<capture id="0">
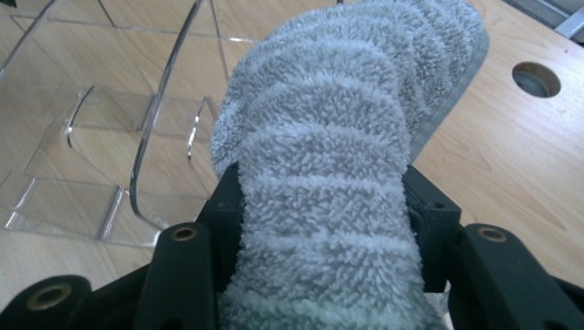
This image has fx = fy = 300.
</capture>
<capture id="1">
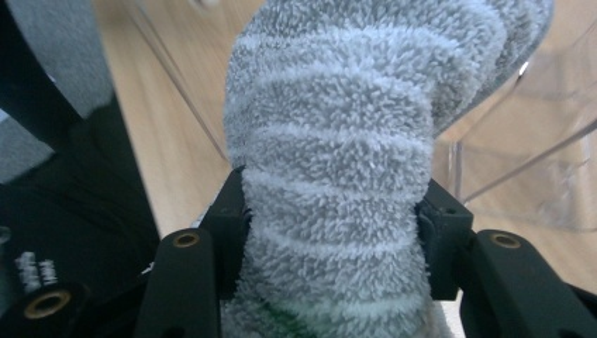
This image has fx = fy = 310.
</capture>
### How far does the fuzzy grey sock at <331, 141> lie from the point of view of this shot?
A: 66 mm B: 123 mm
A

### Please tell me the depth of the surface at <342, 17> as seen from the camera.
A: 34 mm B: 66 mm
B

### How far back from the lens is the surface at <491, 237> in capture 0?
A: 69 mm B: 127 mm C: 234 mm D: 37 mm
A

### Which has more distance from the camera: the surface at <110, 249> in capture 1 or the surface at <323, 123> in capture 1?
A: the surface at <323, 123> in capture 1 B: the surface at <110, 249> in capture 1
B

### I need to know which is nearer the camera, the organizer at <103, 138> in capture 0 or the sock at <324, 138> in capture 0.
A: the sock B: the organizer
A

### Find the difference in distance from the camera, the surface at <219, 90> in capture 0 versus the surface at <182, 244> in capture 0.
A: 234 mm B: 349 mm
A

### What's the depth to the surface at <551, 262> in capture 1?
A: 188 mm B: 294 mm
A

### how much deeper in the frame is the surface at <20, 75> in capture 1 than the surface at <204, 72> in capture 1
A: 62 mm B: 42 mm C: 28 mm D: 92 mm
D

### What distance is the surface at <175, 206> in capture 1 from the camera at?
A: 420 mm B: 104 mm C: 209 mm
C

